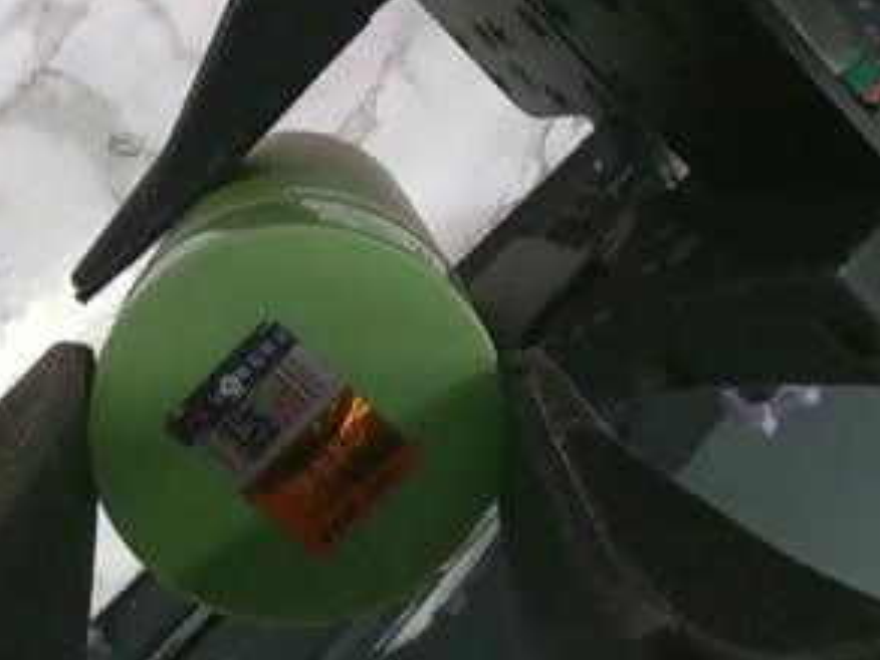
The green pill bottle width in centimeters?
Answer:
Close to 5.0 centimetres.
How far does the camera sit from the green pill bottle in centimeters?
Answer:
Approximately 13.5 centimetres.
